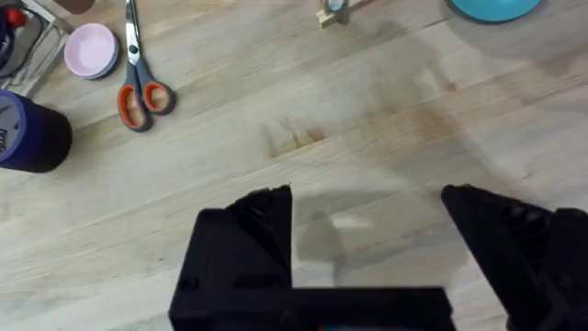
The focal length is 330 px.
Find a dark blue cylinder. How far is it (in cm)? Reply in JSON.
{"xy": [28, 133], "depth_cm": 40.8}
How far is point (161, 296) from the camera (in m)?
0.419
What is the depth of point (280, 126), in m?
0.427
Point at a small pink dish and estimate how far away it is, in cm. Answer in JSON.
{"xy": [93, 50], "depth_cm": 47.8}
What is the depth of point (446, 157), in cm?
38.8
